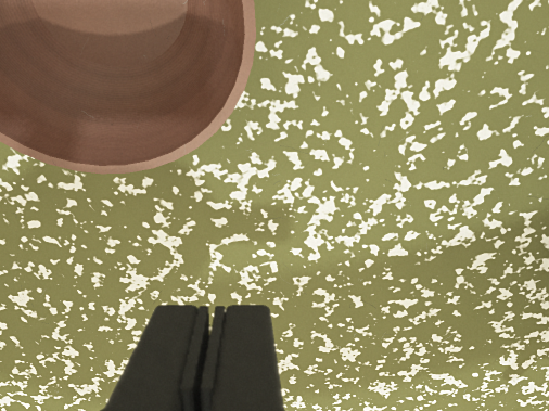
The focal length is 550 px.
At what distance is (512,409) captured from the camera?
306mm

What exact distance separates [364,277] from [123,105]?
0.421 ft

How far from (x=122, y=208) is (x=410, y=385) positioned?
177 mm

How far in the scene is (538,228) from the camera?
23.1cm

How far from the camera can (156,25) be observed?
0.18m

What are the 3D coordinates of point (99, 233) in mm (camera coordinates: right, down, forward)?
(-74, 12, 234)

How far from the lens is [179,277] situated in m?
0.25

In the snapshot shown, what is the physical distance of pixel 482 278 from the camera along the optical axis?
0.25 meters

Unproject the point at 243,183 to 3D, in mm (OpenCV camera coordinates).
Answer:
(-12, -9, 218)

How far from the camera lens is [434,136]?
8.07 inches

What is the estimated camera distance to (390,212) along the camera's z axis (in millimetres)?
226

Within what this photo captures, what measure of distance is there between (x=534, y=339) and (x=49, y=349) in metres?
0.24

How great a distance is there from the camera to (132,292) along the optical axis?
0.834ft
